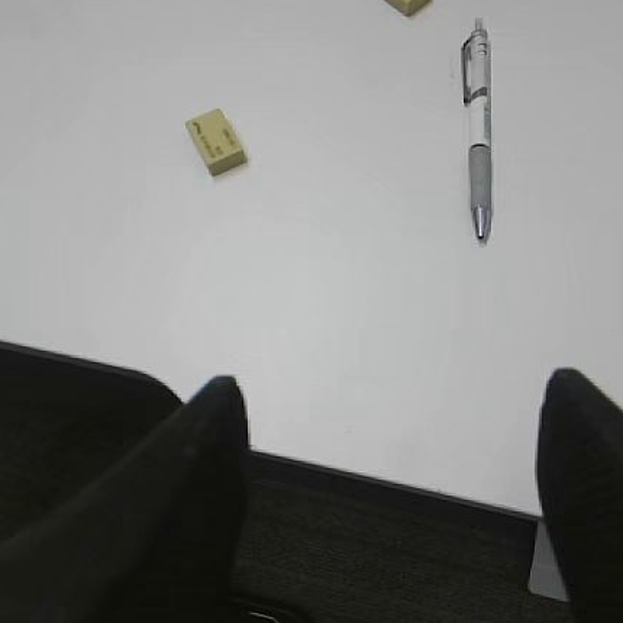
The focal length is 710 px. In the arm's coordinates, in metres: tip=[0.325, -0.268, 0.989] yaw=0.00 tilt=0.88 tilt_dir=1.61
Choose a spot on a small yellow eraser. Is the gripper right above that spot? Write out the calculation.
Small yellow eraser: pixel (216, 139)
Spot straight below the gripper: (421, 598)
Gap right in the picture ≈ -0.102 m
Gap up in the picture ≈ 0.208 m
Picture right, in the arm's axes = (cos(yaw), sin(yaw)) = (cos(0.00), sin(0.00)) = (1.000, 0.000)
Picture up, in the arm's axes = (-sin(yaw), cos(yaw)) = (0.000, 1.000)
Move = gap right × picture right + gap up × picture up = -0.102 × (1.000, 0.000) + 0.208 × (0.000, 1.000) = (-0.102, 0.208) m
Goal = tip + move = (0.325, -0.268) + (-0.102, 0.208) = (0.223, -0.060) m
Length of the move = √((-0.102)² + 0.208²) = 0.232 m
Lined up (within 0.02 m)? 0.232 ≥ 0.02, so no
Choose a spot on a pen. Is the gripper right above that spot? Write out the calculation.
Pen: pixel (477, 55)
Spot straight below the gripper: (421, 598)
Gap right in the picture ≈ 0.043 m
Gap up in the picture ≈ 0.264 m
Picture right, in the arm's axes = (cos(yaw), sin(yaw)) = (cos(0.00), sin(0.00)) = (1.000, 0.000)
Picture up, in the arm's axes = (-sin(yaw), cos(yaw)) = (0.000, 1.000)
Move = gap right × picture right + gap up × picture up = 0.043 × (1.000, 0.000) + 0.264 × (0.000, 1.000) = (0.043, 0.264) m
Goal = tip + move = (0.325, -0.268) + (0.043, 0.264) = (0.368, -0.004) m
Length of the move = √(0.043² + 0.264²) = 0.267 m
Lined up (within 0.02 m)? 0.267 ≥ 0.02, so no
